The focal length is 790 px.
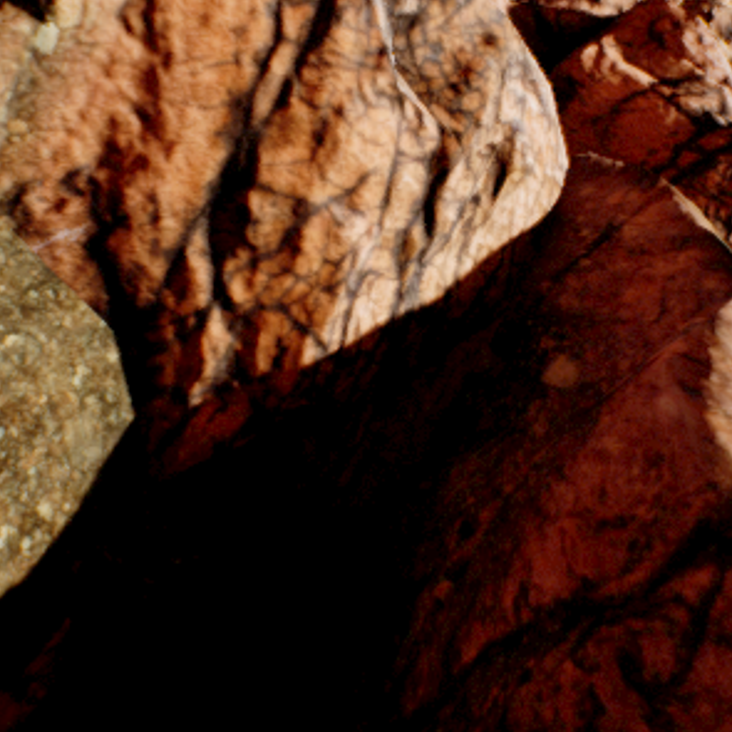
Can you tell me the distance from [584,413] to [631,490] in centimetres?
259

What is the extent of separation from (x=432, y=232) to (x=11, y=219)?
6690 mm

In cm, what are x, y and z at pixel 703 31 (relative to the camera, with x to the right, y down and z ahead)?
(959, -951, 2044)

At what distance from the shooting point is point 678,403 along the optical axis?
11240mm

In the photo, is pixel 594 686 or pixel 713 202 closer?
pixel 594 686

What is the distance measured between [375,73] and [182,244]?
4226mm

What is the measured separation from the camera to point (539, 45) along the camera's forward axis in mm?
22412

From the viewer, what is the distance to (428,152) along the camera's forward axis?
13575 mm

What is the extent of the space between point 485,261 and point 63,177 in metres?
7.77

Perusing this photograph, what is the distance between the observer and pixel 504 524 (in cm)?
1264

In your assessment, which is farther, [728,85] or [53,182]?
[728,85]

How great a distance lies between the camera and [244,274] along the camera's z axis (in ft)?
42.4

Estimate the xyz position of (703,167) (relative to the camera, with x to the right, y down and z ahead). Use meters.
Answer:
(8.60, -5.05, 18.79)

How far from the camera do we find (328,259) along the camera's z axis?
1309cm

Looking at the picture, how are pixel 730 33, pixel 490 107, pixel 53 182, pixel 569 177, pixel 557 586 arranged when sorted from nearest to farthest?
pixel 557 586 → pixel 53 182 → pixel 490 107 → pixel 569 177 → pixel 730 33

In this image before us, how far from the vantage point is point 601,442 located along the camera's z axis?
11842mm

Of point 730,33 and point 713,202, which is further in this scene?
point 730,33

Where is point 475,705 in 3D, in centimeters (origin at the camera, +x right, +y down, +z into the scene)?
(143, 411, 1052)

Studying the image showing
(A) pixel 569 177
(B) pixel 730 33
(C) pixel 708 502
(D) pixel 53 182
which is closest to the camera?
(C) pixel 708 502

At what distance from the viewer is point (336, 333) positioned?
13.2 meters

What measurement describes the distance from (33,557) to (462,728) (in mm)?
5973

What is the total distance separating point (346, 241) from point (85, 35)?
5.04 metres

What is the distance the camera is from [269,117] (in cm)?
1259
